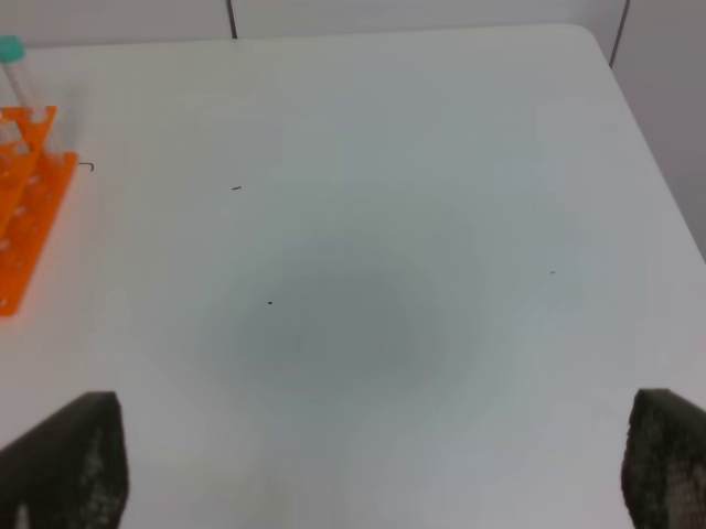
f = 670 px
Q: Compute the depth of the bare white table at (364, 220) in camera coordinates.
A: 0.462 metres.
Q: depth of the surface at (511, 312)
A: 0.408 metres.
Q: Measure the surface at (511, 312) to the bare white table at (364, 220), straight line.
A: 0.119 metres.
